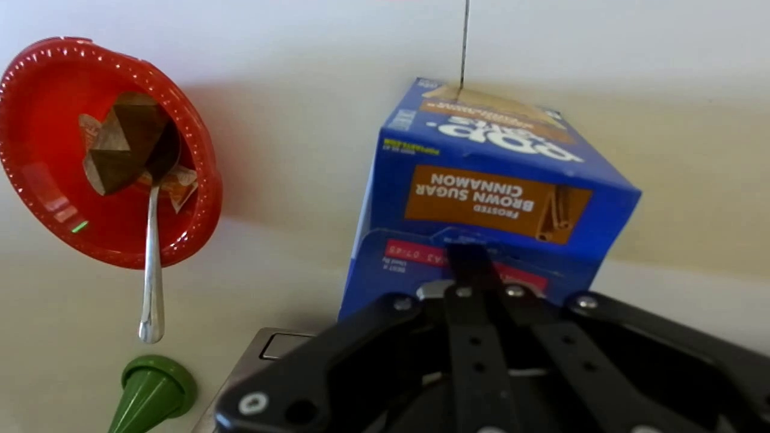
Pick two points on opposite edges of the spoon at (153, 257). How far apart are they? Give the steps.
Real span ≈ 14.6 cm
Endpoints: (146, 342), (165, 126)
Apparent span = √((165 - 146)² + (342 - 126)²) = 217 px
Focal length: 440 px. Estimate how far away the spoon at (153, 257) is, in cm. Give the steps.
Distance = focal length · real span / apparent span = 440 · 14.6 / 217 = 29.6 cm
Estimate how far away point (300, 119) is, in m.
0.29
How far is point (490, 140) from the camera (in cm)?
16.2
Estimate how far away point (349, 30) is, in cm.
26.7
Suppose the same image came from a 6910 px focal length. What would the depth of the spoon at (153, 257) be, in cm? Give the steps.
Distance = focal length · real span / apparent span = 6910 · 14.6 / 217 = 464.9 cm
